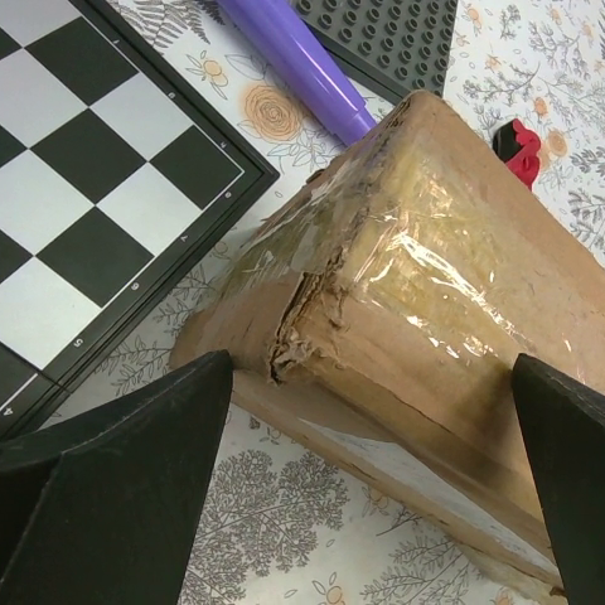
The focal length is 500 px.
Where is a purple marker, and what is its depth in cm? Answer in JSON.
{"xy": [270, 24], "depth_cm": 29.5}
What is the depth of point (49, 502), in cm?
6.8
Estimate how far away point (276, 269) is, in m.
0.16
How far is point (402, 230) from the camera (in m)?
0.13
